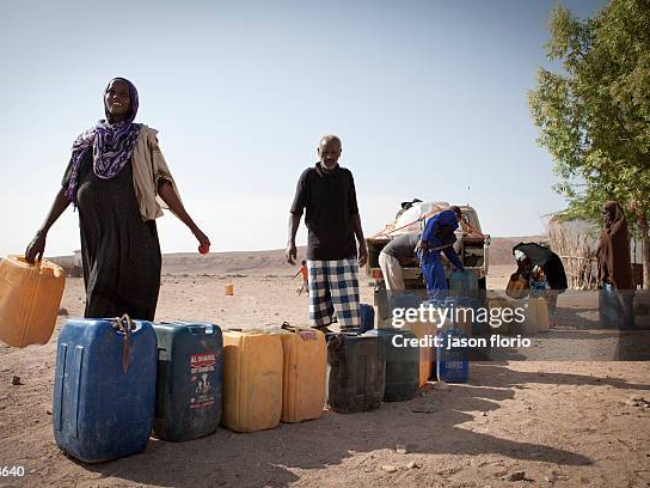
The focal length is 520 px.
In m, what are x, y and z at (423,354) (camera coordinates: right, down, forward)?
(0.95, 1.07, 5.01)

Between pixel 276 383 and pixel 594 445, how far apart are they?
6.65ft

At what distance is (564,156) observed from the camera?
17366 millimetres

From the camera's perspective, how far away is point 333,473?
111 inches

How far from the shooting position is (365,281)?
31.5 meters

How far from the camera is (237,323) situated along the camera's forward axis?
959 cm

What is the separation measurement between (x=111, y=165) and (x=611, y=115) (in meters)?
16.8

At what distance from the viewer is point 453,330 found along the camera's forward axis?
5.16 meters

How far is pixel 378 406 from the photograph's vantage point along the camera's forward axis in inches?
164

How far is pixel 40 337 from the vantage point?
11.0 ft

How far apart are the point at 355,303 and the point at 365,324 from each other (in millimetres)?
1891

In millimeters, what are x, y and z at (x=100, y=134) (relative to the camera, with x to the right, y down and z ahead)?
(-1509, -736, 3441)

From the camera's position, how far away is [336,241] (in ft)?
14.9

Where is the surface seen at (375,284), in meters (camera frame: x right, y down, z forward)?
(0.92, 0.73, 9.43)

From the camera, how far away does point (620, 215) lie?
26.7 ft

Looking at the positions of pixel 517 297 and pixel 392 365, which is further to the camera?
pixel 517 297

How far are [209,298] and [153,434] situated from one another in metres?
14.4

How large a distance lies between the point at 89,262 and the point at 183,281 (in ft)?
97.5

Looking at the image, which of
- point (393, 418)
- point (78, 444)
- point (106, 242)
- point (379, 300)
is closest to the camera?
point (78, 444)

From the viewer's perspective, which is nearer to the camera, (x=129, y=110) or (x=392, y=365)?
(x=129, y=110)

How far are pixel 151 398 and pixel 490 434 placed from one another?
2.21 metres

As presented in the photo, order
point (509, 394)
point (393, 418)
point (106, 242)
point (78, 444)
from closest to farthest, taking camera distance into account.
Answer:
point (78, 444), point (106, 242), point (393, 418), point (509, 394)

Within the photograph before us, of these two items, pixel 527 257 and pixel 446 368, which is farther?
pixel 527 257
